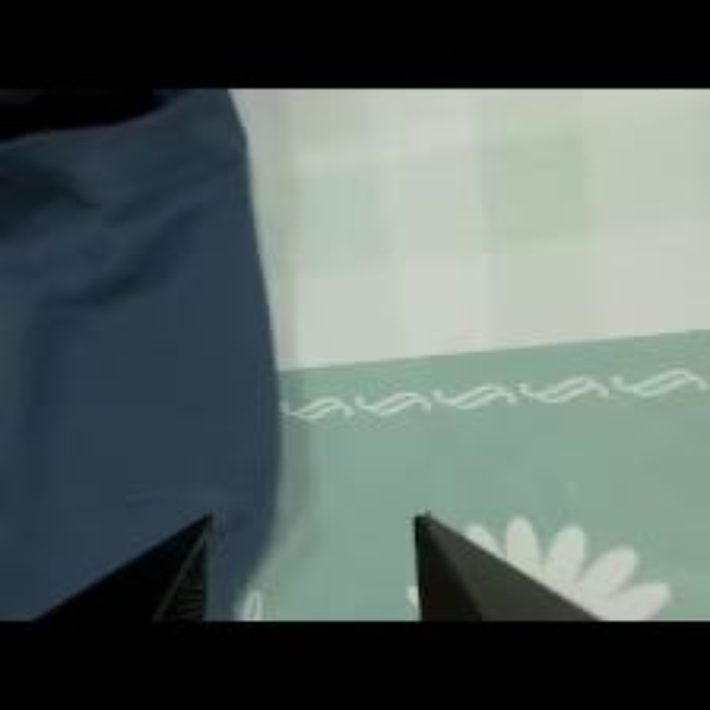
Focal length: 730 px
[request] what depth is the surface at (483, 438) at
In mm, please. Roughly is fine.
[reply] 315 millimeters from the camera.
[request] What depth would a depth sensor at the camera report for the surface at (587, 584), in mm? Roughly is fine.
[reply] Maybe 316 millimeters.
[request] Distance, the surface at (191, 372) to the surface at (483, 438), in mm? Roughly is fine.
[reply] They're about 139 millimeters apart.
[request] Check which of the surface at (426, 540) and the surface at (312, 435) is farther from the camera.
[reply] Farther: the surface at (312, 435)
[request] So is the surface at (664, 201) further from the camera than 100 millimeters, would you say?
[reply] Yes
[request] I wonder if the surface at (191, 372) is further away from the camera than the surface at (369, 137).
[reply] Yes
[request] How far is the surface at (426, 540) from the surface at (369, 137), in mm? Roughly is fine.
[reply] approx 184 millimeters
